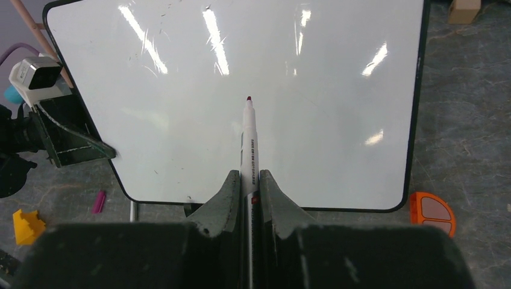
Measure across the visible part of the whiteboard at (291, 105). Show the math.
Real size ≈ 41.4 cm
Opposite edges: (85, 105), (413, 105)
Size in pixels = 413 − 85 = 328 px
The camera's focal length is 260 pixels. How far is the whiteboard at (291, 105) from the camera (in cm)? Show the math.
Depth = focal length × real size ÷ size in pixels = 260 × 41.4 ÷ 328 = 32.8 cm
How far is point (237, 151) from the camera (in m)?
0.329
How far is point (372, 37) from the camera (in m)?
0.232
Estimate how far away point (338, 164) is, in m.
0.301
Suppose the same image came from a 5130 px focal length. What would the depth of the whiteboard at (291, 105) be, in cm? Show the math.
Depth = focal length × real size ÷ size in pixels = 5130 × 41.4 ÷ 328 = 647.5 cm
